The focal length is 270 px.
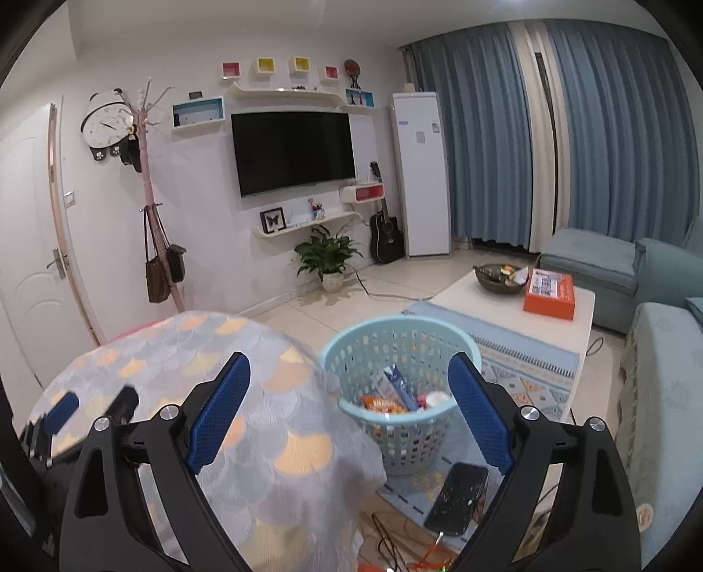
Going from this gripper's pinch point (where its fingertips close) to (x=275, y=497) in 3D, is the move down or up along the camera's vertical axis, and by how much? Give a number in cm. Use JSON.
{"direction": "down", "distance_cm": 13.3}

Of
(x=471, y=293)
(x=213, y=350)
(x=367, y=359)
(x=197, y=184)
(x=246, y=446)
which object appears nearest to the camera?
(x=246, y=446)

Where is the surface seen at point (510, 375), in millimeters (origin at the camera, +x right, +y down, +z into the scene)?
(439, 246, 627)

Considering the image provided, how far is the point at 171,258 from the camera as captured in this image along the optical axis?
128.7 centimetres

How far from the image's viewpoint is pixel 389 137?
2.52 m

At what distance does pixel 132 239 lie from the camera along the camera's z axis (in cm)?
126.7

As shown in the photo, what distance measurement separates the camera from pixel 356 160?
7.612ft

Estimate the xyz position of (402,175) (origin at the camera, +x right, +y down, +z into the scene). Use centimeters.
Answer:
(48.8, -105.1, 240.8)

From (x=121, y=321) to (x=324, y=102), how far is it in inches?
91.01

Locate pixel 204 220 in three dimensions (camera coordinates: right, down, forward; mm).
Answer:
(-983, -437, 1589)

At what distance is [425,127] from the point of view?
2167 millimetres

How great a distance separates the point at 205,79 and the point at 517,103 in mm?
2604

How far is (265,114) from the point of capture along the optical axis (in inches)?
62.86

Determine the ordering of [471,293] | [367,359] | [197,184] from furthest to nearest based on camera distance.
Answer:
1. [197,184]
2. [471,293]
3. [367,359]

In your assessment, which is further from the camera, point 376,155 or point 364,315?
point 376,155

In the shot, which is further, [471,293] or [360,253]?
[360,253]

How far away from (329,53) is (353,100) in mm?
558

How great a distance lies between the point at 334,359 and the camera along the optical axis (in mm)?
470

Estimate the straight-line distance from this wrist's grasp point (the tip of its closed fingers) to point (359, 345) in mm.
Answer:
401

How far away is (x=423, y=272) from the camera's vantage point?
94.05 inches

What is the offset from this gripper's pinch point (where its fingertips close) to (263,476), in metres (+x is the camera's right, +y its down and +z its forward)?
(-0.076, 0.126, 0.051)

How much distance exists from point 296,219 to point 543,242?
2.24 m

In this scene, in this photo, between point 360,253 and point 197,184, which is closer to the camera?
point 197,184

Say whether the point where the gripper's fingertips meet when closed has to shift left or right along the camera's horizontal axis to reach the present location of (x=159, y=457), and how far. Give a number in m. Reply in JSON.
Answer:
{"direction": "left", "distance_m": 0.052}

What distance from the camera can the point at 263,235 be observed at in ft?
6.04

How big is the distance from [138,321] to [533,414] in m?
1.99

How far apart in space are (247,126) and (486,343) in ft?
6.22
